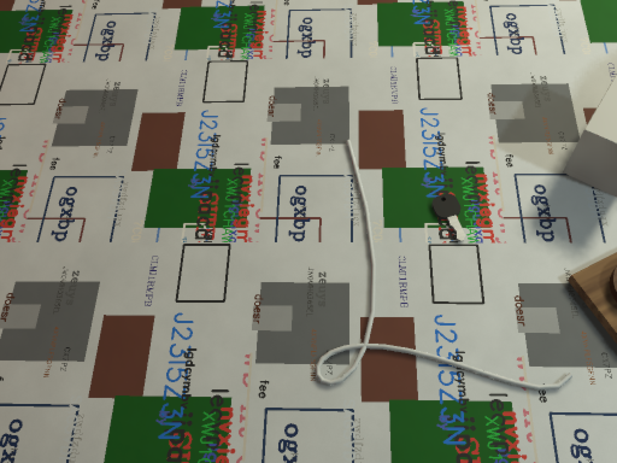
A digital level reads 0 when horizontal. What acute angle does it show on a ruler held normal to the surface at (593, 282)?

Approximately 90°

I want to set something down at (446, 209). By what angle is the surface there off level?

Approximately 0°

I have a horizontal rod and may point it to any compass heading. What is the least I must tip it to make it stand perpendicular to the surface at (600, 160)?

Approximately 0°

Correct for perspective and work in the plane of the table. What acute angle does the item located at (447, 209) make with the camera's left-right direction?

Approximately 74°

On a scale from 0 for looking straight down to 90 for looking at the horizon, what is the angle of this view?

Approximately 29°

